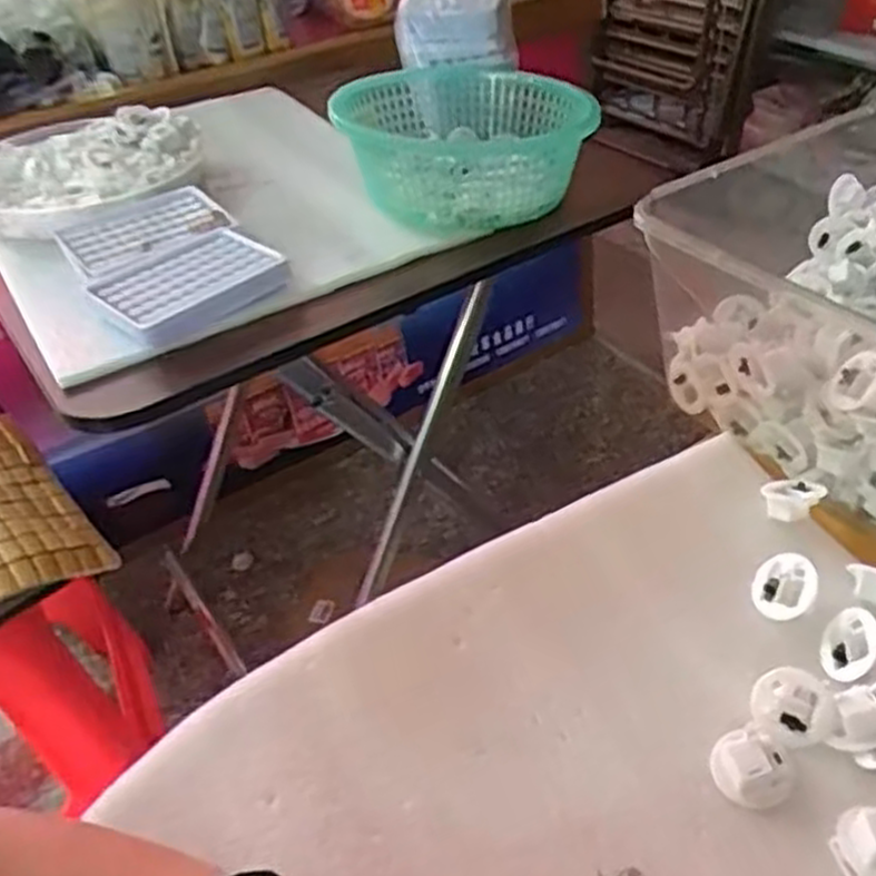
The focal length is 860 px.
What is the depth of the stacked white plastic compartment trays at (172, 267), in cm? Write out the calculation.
Opposite edges: (57, 235), (289, 276)
Physical size: about 19.5 cm
Apparent size = sqrt((289 - 57)^2 + (276 - 235)^2) = 236 px
Depth = focal length * physical size / apparent size = 860 * 19.5 / 236 = 71.1 cm
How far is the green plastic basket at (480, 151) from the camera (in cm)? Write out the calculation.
Opposite edges: (334, 127), (597, 100)
Physical size: about 25.2 cm
Apparent size = sqrt((597 - 334)^2 + (127 - 100)^2) = 264 px
Depth = focal length * physical size / apparent size = 860 * 25.2 / 264 = 82.1 cm
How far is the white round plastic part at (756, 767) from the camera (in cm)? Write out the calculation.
Opposite edges: (750, 723), (750, 810)
Physical size: about 3.5 cm
Apparent size = 810 - 723 = 87 px
Depth = focal length * physical size / apparent size = 860 * 3.5 / 87 = 34.6 cm
